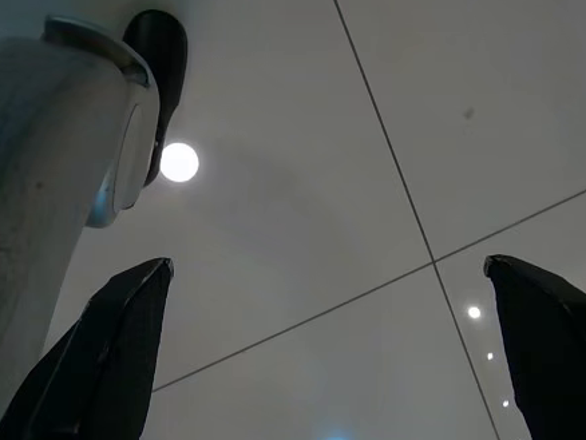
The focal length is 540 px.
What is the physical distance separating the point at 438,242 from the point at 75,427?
67.4cm

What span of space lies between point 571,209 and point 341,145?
0.335 meters

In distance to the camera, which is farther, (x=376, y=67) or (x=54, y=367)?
(x=376, y=67)

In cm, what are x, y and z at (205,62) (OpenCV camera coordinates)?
(-9.5, -17.1, 58.1)

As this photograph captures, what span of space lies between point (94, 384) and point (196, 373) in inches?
27.10

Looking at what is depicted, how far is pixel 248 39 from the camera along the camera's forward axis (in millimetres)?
585

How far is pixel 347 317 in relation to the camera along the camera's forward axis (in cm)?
73.4

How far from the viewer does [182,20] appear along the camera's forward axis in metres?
0.565

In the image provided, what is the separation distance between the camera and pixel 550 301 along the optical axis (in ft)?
0.297

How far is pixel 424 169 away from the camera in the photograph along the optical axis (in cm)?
66.3

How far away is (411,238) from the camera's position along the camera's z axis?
0.703 m

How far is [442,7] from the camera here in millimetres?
600

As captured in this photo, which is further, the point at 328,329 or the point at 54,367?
the point at 328,329

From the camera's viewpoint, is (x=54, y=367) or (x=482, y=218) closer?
(x=54, y=367)

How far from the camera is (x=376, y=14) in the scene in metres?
0.587

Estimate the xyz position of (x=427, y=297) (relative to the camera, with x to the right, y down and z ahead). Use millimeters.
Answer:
(181, 104, 740)

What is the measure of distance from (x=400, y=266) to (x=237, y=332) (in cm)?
23.0

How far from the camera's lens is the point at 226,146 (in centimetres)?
62.1

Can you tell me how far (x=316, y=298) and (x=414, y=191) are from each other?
187mm

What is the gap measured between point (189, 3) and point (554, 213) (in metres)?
0.532

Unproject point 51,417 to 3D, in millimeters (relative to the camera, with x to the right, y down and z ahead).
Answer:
(-30, 25, 68)
